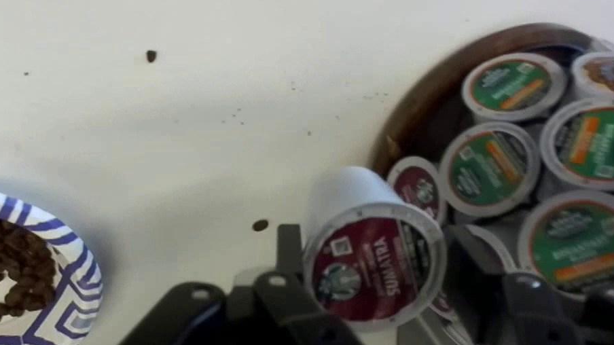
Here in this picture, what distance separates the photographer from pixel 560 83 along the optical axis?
266 millimetres

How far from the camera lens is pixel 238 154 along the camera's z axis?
0.298 metres

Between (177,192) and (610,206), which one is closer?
(610,206)

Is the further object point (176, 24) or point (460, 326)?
point (460, 326)

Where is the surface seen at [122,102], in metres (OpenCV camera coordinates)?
(-0.095, -0.036, 0.253)

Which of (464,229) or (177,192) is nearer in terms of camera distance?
(464,229)

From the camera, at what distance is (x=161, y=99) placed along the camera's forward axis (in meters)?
0.260

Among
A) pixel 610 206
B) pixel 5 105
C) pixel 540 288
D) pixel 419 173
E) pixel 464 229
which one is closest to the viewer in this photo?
pixel 540 288

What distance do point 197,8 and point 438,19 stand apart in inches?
5.52

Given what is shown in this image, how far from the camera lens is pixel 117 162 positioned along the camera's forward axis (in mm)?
270

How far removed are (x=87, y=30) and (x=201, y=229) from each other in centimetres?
14.0

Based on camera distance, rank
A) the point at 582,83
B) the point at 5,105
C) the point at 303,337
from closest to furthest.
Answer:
1. the point at 303,337
2. the point at 5,105
3. the point at 582,83

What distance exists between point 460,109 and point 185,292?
0.723 ft

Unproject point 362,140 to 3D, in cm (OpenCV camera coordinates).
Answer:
(3.5, -2.1, 32.8)

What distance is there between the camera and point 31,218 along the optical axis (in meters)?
0.227

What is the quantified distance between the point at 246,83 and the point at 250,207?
0.087 meters

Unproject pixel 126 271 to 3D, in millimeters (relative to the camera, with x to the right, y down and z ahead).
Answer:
(-117, 64, 314)

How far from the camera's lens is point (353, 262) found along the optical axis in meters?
0.156

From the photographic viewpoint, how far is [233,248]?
338mm

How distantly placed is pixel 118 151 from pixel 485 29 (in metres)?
0.228

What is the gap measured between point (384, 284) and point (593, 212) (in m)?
0.110

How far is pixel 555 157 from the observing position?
0.769ft

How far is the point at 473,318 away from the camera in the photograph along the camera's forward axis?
0.140 m
